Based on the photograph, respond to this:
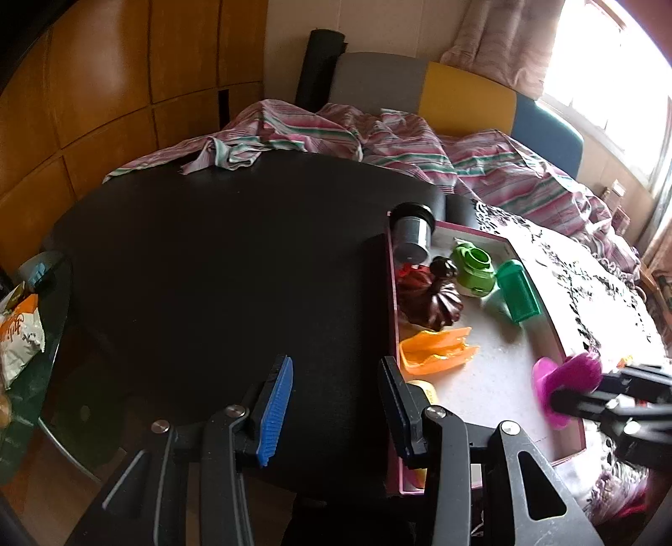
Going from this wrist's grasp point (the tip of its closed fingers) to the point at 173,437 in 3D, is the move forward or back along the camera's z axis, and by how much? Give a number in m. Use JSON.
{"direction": "back", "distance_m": 0.068}

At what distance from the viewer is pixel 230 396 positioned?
0.17 metres

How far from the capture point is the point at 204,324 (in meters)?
0.22

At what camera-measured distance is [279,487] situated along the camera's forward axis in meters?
0.14

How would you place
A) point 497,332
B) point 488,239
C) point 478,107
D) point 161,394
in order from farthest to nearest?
point 478,107
point 488,239
point 497,332
point 161,394

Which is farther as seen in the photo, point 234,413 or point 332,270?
point 332,270

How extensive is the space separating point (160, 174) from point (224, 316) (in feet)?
1.58

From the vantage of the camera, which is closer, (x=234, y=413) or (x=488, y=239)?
(x=234, y=413)

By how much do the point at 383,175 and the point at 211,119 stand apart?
92.5cm

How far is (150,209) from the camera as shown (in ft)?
1.16

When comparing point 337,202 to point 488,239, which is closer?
point 488,239

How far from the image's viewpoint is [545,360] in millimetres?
195

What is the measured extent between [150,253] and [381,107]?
958 millimetres

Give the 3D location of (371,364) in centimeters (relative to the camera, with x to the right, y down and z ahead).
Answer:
(3.1, 5.8, 20.6)

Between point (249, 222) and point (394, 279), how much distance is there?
0.21 metres

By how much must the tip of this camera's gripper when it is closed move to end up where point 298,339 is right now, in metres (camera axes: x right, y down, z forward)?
(-0.029, 0.004, 0.086)

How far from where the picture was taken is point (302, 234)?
0.32 m

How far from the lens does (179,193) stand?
15.18 inches

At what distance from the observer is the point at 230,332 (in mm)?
214

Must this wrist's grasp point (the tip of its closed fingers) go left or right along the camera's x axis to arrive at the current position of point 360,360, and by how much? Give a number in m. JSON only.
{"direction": "right", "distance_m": 0.022}

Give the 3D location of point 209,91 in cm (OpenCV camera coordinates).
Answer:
(-53.7, -87.5, 75.8)

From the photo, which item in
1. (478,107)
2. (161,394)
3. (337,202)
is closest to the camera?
(161,394)

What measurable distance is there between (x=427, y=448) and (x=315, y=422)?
121mm

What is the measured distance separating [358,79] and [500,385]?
3.646 feet

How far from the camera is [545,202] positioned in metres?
0.50

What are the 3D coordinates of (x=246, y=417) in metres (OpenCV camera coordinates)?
(-0.029, 0.041, 0.075)

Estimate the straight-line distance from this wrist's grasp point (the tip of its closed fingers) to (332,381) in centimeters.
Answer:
7.1
